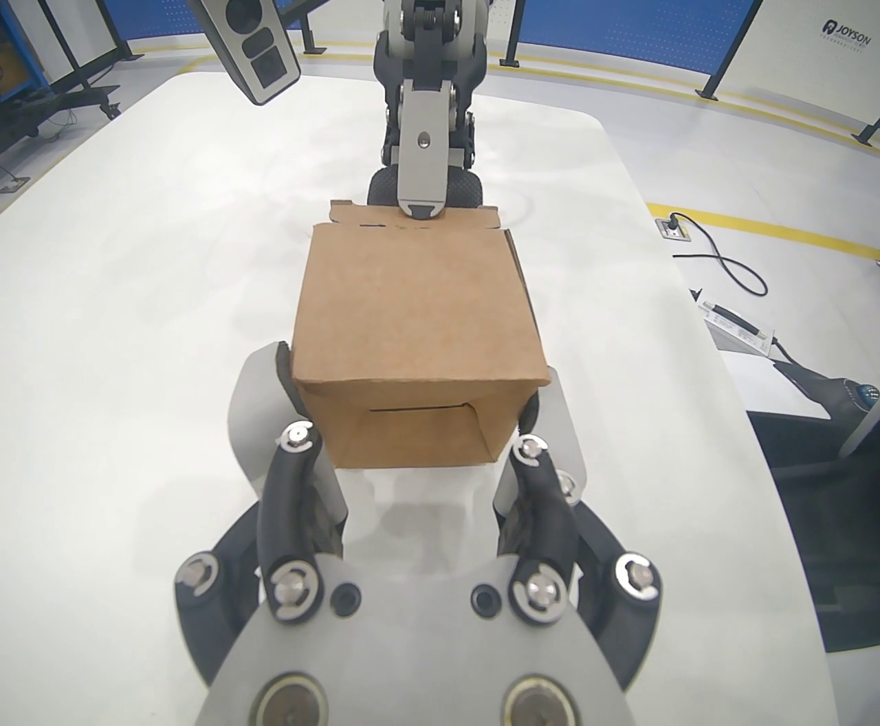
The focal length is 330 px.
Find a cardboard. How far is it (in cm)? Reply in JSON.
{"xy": [420, 361], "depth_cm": 9.9}
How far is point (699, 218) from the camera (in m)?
1.35
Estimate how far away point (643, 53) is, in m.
2.14
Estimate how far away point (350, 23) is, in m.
2.12
